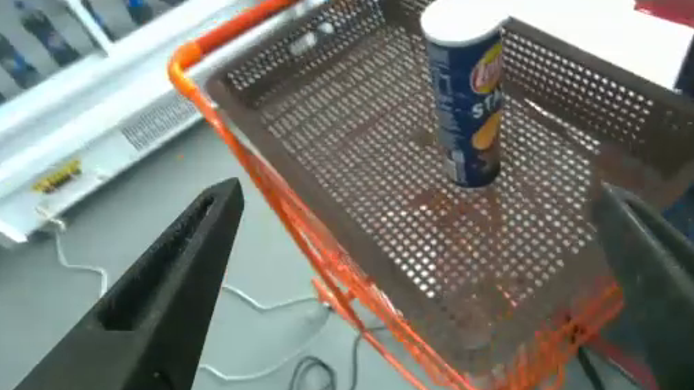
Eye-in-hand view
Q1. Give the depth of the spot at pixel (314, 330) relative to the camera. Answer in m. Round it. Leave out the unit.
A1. 1.3

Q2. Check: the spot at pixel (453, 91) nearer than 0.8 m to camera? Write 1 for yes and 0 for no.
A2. 1

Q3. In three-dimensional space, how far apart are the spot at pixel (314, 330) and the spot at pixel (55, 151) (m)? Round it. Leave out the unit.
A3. 1.1

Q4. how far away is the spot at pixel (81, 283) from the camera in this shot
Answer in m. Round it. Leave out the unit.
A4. 1.6

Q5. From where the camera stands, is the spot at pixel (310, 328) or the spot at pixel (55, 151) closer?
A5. spot at pixel (310, 328)

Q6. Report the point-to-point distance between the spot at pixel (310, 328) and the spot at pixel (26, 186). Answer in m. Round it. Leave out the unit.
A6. 1.2

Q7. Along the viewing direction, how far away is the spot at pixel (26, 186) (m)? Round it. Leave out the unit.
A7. 1.7

